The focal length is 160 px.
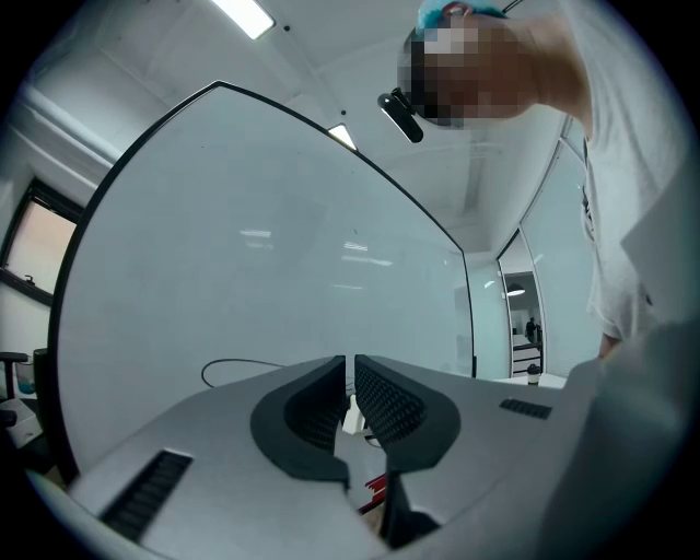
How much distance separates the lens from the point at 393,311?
33.7 centimetres

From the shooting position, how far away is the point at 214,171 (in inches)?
6.71

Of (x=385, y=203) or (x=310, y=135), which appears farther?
(x=385, y=203)

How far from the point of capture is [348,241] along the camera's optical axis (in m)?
0.299

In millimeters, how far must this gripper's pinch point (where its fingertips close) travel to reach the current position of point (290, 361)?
130

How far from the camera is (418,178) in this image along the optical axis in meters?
2.112

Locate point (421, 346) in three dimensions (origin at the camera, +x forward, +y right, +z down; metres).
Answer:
(0.382, 0.179, 0.171)

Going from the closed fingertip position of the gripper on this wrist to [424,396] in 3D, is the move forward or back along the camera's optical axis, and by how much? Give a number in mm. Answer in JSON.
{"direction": "back", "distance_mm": 52}

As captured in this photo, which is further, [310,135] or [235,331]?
[310,135]

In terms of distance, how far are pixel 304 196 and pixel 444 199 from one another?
2966mm

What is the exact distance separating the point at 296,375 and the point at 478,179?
324.8cm

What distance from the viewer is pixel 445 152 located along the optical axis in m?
1.639

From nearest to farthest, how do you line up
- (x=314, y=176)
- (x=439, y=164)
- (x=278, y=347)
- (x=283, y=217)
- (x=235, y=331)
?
(x=235, y=331), (x=278, y=347), (x=283, y=217), (x=314, y=176), (x=439, y=164)

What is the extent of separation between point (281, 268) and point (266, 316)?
6.7 cm

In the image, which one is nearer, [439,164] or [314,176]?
[314,176]

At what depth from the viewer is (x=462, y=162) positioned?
1.714m

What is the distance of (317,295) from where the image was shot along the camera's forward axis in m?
0.239

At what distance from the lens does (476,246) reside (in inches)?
94.44

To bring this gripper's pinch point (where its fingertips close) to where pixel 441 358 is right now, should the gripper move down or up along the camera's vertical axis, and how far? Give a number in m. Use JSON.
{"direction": "down", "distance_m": 0.191}

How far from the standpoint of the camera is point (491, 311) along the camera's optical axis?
195.6 cm

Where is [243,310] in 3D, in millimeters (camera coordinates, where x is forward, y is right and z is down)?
(173, -126, 37)

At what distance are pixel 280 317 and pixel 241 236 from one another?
0.381 feet

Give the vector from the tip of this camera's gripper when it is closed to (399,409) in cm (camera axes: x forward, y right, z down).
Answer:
(-4.4, 1.6, 1.0)

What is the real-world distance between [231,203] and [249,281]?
111 millimetres

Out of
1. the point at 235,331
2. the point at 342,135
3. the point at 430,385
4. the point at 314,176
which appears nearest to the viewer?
the point at 430,385

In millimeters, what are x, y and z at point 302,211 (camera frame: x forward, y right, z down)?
(251, -78, -109)

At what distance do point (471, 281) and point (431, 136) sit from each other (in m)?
2.116
